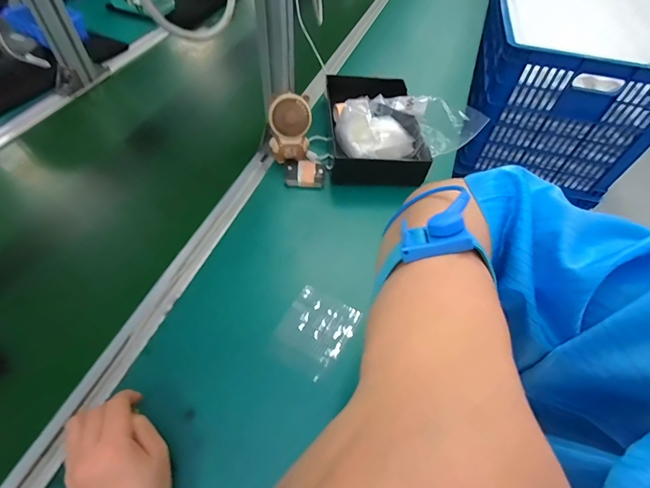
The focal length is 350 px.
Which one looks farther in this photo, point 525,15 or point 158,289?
point 525,15

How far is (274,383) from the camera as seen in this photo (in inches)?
15.77

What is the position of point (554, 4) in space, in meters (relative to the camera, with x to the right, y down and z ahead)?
(0.726, -0.757, 1.113)

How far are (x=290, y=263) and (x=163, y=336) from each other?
0.184 metres

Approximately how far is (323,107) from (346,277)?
34.5 centimetres

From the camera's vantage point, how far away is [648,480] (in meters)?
0.132

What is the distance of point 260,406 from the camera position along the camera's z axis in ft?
1.257

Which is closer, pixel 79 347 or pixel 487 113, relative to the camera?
pixel 79 347

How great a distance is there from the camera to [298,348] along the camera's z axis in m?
0.429

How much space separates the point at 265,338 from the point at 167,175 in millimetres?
469

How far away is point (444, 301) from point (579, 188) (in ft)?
3.973

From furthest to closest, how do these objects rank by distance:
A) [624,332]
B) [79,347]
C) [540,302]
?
[79,347] → [540,302] → [624,332]

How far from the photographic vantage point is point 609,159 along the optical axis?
996 mm

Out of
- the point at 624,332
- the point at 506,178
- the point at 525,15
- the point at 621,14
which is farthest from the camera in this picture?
the point at 525,15

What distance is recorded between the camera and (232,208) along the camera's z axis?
0.554 m

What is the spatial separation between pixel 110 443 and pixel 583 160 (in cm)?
123.9

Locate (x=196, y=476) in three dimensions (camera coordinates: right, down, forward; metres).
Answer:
(-0.121, 0.218, 0.331)

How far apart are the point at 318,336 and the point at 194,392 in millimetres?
152

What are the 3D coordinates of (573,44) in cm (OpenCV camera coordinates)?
(77.7, -62.3, 110.0)

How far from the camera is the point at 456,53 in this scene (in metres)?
2.038

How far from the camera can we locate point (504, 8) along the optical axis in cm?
97.5

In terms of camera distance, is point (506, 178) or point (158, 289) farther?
point (158, 289)

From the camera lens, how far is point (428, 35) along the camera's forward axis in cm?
198.7
